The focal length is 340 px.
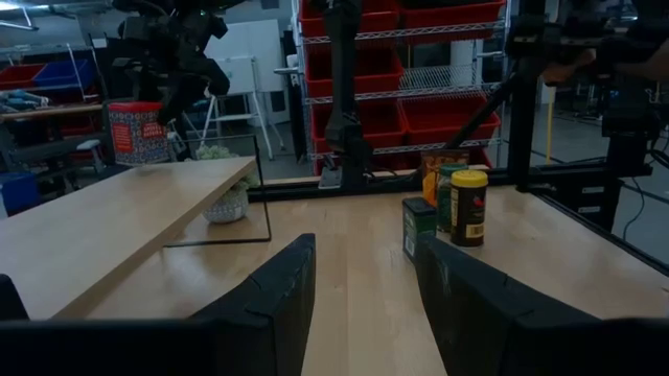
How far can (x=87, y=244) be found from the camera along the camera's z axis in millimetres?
264

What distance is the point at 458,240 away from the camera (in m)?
0.51

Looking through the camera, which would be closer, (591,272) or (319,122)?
(591,272)

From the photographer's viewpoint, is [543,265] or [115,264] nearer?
[115,264]

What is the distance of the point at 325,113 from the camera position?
212.5cm

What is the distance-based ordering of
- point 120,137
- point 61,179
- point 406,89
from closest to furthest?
point 120,137 → point 406,89 → point 61,179

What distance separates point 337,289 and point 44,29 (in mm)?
5157

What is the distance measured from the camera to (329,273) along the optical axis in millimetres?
477

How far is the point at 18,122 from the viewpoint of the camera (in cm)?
322.5

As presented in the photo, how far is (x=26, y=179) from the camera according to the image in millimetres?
2877

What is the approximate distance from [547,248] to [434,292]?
0.49 metres

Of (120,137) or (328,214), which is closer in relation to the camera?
(120,137)

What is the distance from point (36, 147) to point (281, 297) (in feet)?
13.68

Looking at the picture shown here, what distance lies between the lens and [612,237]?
1.633 ft

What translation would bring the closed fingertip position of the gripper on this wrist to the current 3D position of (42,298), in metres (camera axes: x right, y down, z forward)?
(-0.181, 0.043, 0.085)

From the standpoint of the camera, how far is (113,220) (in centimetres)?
31.3

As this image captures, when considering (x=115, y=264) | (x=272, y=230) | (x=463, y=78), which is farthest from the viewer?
(x=463, y=78)

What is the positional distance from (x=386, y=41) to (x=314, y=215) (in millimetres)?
1576

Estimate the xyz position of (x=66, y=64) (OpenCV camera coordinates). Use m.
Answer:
(-2.785, -1.310, 3.447)

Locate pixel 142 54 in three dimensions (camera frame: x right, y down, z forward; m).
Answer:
(-0.281, -0.198, 0.485)

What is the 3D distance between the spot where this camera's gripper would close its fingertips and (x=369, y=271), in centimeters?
37.8

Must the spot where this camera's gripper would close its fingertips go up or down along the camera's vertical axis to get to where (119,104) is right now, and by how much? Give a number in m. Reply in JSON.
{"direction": "up", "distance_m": 0.137}

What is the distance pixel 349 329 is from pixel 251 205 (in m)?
0.48

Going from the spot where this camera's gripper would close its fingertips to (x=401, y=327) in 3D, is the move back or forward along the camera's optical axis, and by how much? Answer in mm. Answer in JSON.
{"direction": "forward", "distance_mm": 251}

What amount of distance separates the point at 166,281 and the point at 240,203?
234mm

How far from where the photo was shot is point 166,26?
47.2cm

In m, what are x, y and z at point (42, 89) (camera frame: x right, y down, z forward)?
(-3.044, -1.055, 3.461)
